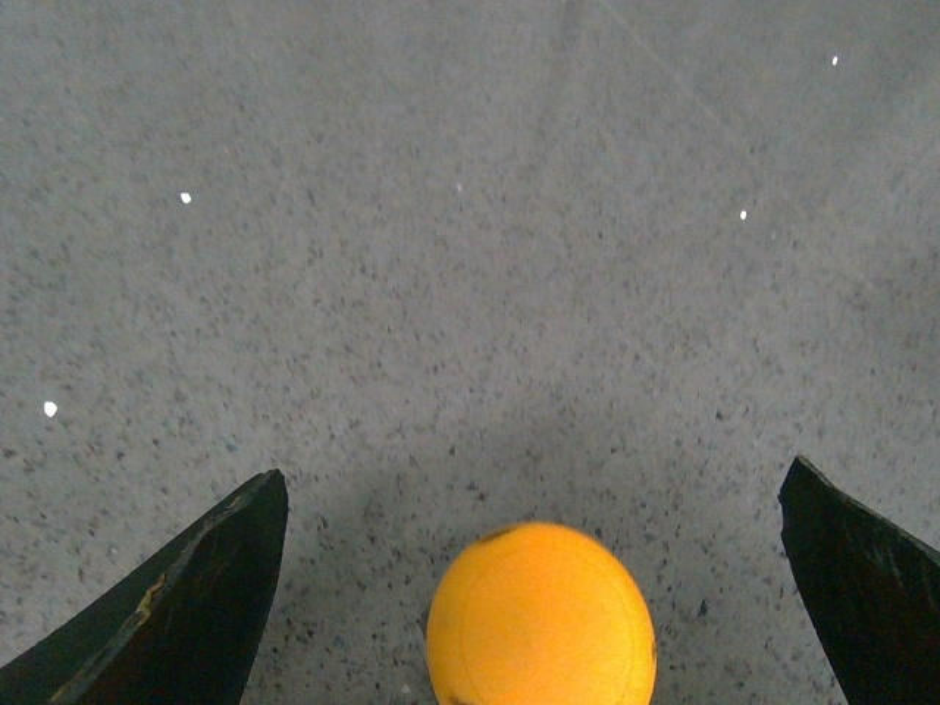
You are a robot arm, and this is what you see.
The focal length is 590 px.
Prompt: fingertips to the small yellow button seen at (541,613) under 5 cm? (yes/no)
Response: Yes.

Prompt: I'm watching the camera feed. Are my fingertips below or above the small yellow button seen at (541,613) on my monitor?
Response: Above.

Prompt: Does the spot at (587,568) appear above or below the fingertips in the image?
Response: Below.

